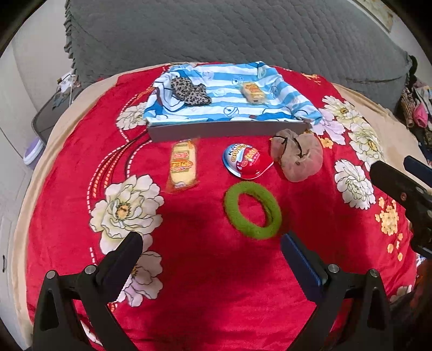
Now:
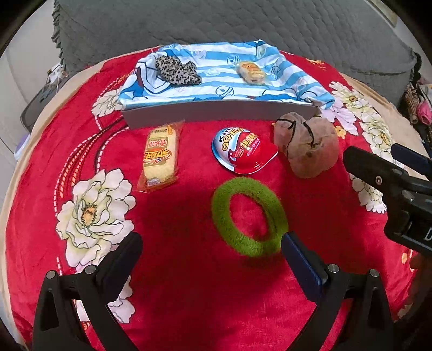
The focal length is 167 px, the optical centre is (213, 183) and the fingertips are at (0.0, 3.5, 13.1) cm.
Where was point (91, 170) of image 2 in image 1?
[122, 175]
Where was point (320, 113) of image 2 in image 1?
[310, 128]
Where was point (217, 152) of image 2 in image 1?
[227, 162]
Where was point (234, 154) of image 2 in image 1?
[240, 164]
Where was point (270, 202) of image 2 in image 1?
[268, 199]
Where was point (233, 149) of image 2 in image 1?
[239, 160]
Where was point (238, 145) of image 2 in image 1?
[243, 158]
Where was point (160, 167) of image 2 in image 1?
[185, 174]
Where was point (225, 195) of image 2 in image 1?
[234, 195]
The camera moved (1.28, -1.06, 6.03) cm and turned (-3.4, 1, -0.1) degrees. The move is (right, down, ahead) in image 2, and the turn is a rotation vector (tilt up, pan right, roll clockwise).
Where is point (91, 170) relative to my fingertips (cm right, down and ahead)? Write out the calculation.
In image 1: (122, 175)
Lens distortion: too large to triangulate
Depth by eye ≈ 18.7 cm
Right of the camera ≈ -17.1 cm
Down from the camera ≈ -1.8 cm
From the fingertips = (right, down, depth) − fingertips = (-17.1, -1.8, 18.7) − (0.0, 3.5, 13.1) = (-17.1, -5.3, 5.6) cm
Is that point where the fingertips would close? no
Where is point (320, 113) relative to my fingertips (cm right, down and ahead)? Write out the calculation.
In image 1: (310, 128)
Lens distortion: too large to triangulate
Depth by eye ≈ 22.6 cm
Right of the camera ≈ 18.4 cm
Down from the camera ≈ -12.1 cm
From the fingertips = (right, down, depth) − fingertips = (18.4, -12.1, 22.6) − (0.0, 3.5, 13.1) = (18.4, -15.6, 9.5) cm
Is that point where the fingertips would close? no
